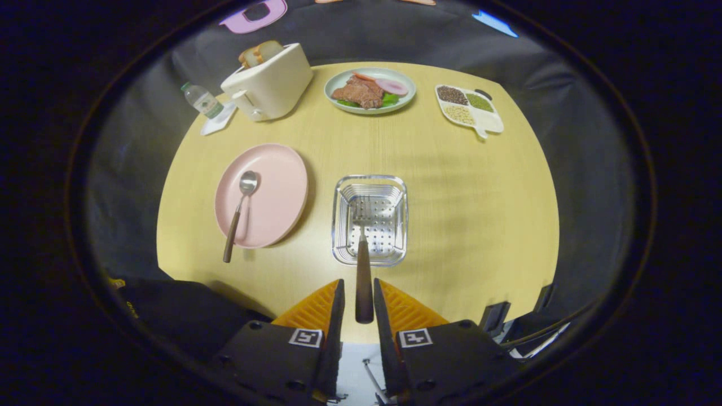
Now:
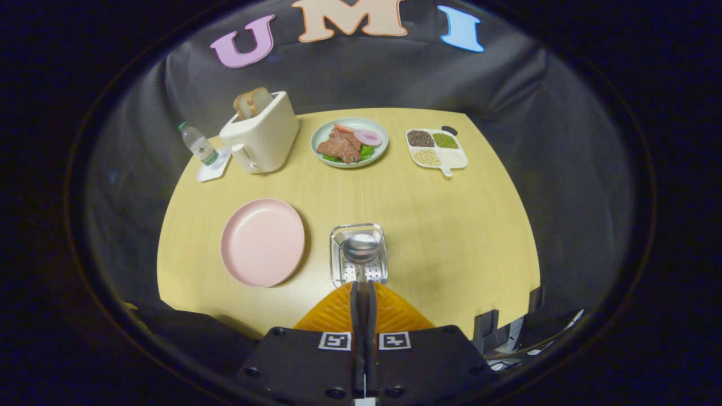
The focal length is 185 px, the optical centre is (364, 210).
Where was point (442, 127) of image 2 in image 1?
[476, 90]
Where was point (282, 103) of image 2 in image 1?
[294, 53]
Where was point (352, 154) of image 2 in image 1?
[372, 99]
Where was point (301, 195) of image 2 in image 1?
[309, 142]
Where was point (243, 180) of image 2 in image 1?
[247, 129]
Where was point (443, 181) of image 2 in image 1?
[476, 142]
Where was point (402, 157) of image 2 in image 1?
[431, 109]
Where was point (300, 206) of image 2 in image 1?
[307, 153]
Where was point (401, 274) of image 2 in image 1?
[418, 243]
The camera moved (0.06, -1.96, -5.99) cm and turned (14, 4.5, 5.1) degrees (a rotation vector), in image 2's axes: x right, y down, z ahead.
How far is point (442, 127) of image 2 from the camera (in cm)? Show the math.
Same point in image 1: (476, 90)
Lens distortion: too large to triangulate
Depth ≈ 53.6 cm
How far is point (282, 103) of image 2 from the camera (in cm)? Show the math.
Same point in image 1: (294, 53)
Lens distortion: too large to triangulate
Depth ≈ 37.5 cm
